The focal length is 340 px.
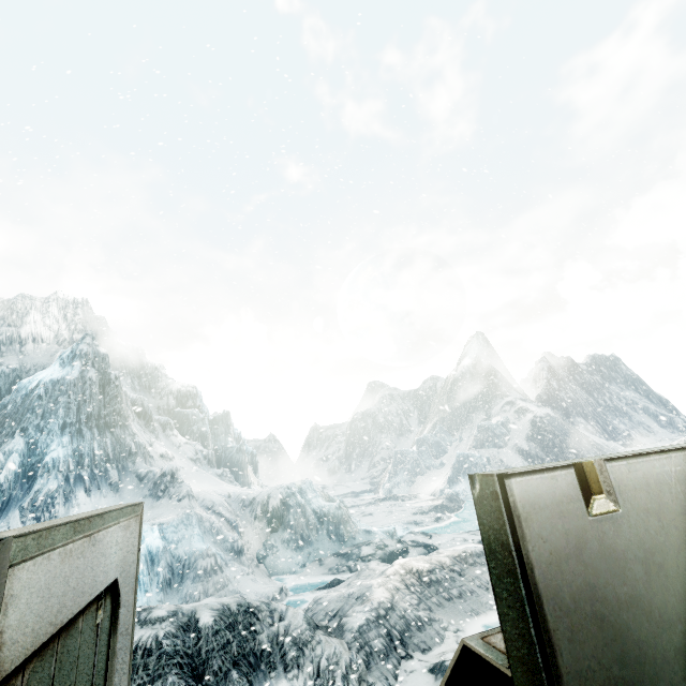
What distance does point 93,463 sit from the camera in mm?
24156

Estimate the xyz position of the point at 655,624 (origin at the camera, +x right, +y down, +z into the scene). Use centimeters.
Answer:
(93, 84, 103)

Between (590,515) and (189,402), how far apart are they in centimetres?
4833

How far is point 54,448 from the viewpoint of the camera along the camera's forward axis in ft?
75.9

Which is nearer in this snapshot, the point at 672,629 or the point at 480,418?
the point at 672,629

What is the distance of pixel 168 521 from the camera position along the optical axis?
19297mm

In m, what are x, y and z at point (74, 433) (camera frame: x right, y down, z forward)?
(-19.23, 6.49, 24.56)

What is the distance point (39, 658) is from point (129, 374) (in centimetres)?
4916

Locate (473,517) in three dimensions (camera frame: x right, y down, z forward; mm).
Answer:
(13182, 17631, 34719)

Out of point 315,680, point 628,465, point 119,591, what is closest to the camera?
point 628,465

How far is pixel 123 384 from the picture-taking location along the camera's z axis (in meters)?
40.7

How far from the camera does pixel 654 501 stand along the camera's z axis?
1.19m

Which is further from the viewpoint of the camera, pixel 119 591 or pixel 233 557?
pixel 233 557

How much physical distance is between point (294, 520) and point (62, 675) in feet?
89.8

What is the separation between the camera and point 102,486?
77.3ft

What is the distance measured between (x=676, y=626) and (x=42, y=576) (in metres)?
1.92

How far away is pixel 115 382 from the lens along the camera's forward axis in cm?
2900

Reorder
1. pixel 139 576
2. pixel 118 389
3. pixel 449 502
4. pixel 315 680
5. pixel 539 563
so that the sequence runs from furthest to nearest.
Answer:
pixel 449 502
pixel 118 389
pixel 139 576
pixel 315 680
pixel 539 563

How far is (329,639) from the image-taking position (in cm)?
1080

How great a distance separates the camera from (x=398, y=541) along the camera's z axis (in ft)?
77.5

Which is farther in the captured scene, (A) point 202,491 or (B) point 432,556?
(A) point 202,491

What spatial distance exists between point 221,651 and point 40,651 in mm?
11585

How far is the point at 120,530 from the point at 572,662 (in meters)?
1.94
